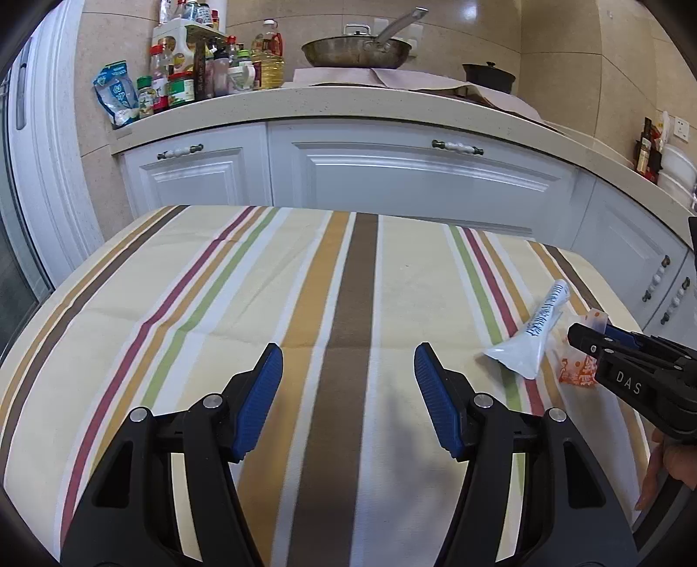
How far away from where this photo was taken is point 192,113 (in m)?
0.40

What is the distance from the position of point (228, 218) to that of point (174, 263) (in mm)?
112

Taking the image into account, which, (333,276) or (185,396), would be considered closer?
(185,396)

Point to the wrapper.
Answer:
(580,371)

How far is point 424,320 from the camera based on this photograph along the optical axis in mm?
207

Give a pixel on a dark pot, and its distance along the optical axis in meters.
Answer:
(488, 74), 0.560 meters

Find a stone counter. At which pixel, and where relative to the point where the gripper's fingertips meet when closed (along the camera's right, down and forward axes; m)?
[349, 109], offset (-0.001, -0.358, 0.301)

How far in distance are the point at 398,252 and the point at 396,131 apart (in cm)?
32.8

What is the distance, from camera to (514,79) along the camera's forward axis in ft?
1.84

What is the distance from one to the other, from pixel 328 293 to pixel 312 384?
8.8cm

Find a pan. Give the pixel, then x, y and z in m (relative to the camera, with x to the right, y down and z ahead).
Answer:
(355,50), at (0.015, -0.580, 0.490)

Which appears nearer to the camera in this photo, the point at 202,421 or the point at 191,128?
the point at 202,421

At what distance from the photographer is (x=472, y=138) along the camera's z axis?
47.3cm

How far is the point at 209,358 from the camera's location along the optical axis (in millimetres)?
168

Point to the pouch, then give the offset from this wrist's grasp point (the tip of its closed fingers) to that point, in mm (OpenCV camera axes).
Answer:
(534, 336), offset (129, 3, 23)

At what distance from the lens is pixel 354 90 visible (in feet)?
1.33

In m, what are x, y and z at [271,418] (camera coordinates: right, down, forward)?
(-0.046, 0.080, 0.139)

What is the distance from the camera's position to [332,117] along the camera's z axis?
451 millimetres

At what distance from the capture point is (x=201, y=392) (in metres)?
0.15

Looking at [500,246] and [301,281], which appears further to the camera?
[500,246]

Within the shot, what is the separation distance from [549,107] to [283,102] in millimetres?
966

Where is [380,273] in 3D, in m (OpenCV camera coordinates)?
(0.029, -0.009, 0.254)
